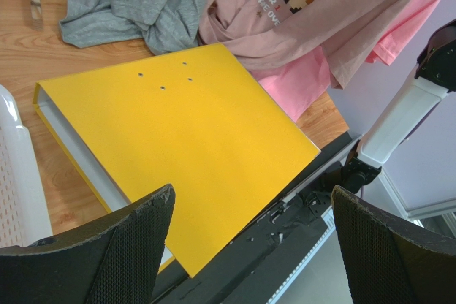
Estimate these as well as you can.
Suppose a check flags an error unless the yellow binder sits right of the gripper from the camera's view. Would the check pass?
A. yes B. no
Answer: B
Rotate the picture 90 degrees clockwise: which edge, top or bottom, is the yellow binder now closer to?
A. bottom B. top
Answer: B
